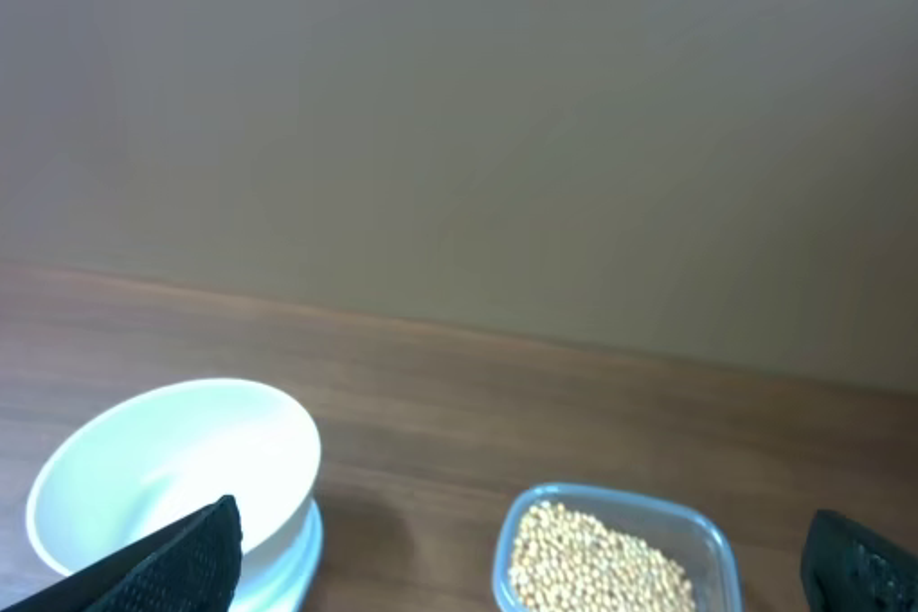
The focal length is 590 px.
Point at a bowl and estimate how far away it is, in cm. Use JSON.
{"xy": [202, 440], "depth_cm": 44.8}
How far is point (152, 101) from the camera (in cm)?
58.9
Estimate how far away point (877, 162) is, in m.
0.55
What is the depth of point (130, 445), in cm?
41.8
